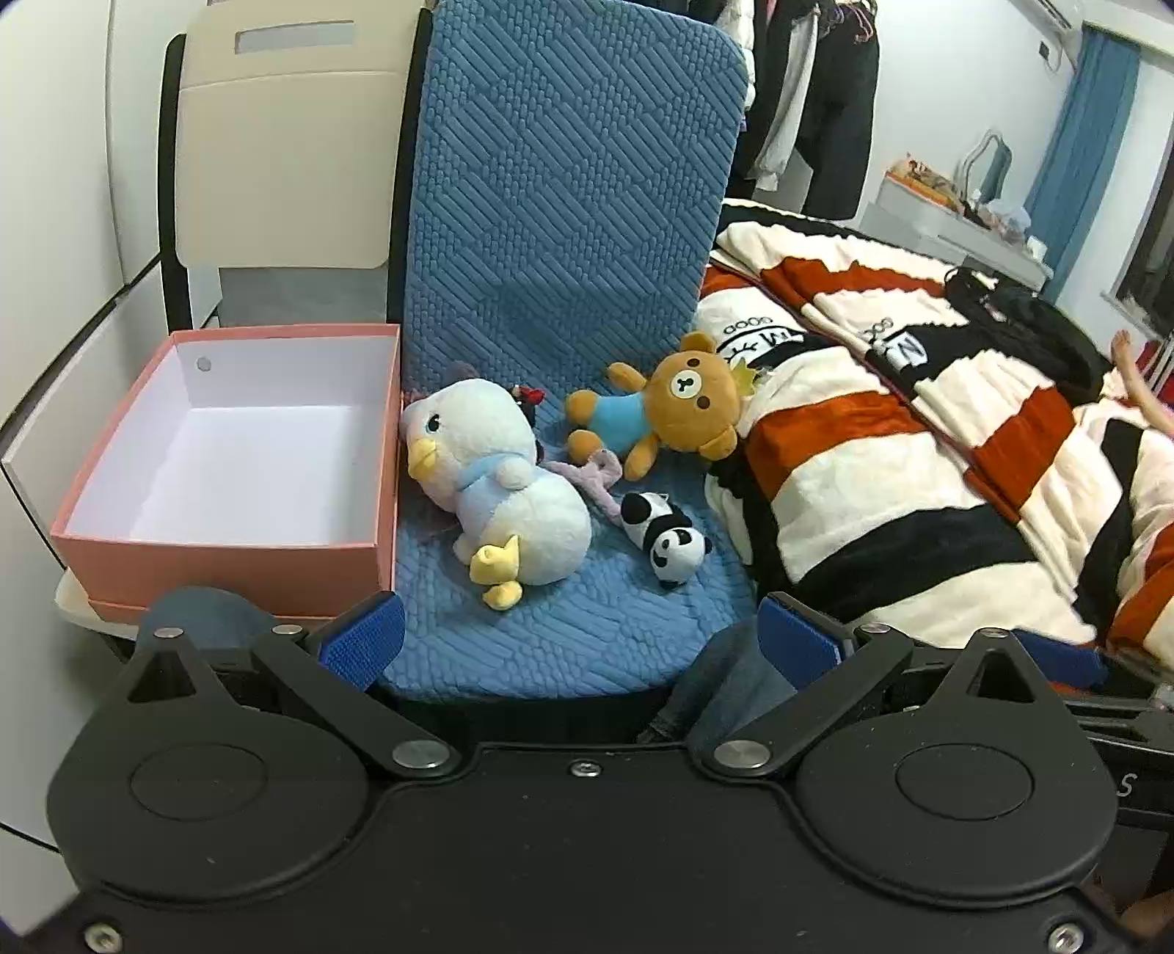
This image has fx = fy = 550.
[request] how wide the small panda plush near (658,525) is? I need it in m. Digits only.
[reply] 0.056
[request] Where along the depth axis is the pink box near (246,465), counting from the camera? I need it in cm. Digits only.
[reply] 55.1
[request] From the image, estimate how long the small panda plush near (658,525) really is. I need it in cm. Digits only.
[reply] 9.9
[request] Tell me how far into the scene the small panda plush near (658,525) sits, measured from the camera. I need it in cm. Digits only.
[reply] 54.6
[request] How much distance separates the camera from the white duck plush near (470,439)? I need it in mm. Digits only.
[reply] 494
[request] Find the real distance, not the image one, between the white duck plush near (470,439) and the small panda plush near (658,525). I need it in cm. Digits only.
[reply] 20.4
